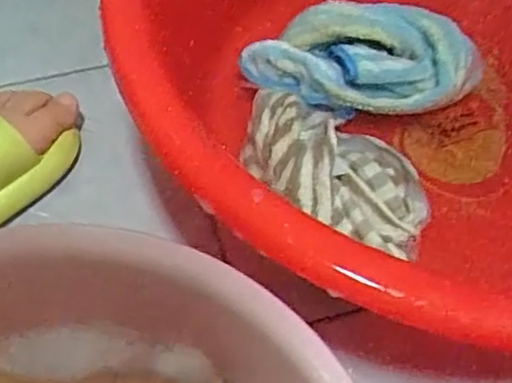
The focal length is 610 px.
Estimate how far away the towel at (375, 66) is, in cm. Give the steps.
Edge pixels: (238, 59), (481, 59)
Physical size ≈ 20.0 cm
Size in pixels = 481 - 238 = 243 px
Distance = focal length × physical size / size in pixels = 610 × 20.0 / 243 = 50.2 cm
